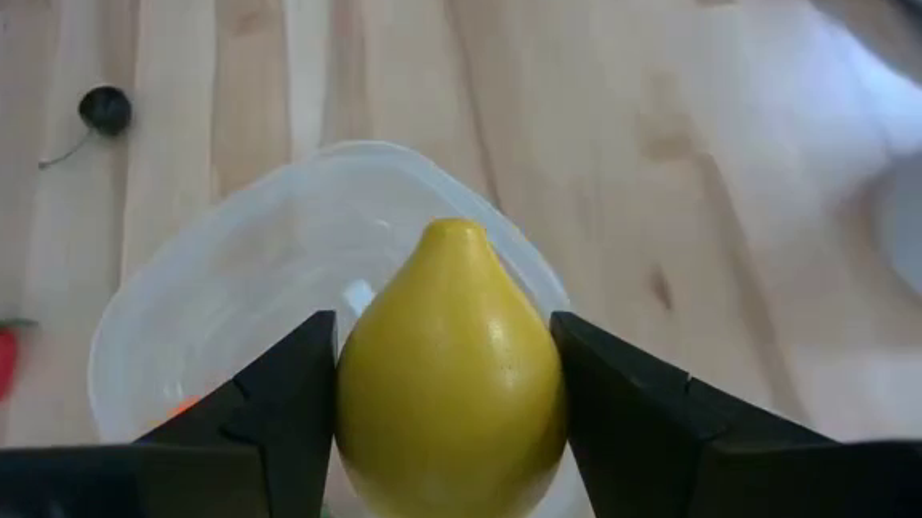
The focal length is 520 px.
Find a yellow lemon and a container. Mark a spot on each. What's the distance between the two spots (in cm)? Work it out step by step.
Yellow lemon: pixel (450, 434), depth: about 8.3 cm
Container: pixel (293, 253), depth: about 25.1 cm
Offset in the image plane: about 6.7 cm
Depth offset = 25.1 - 8.3 = 16.8 cm
Distance = sqrt(offset in the image plane^2 + depth offset^2) = sqrt(6.7^2 + 16.8^2) = 18.1 cm
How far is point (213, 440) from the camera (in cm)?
5.8
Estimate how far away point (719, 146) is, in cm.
27.3
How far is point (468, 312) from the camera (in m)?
0.088
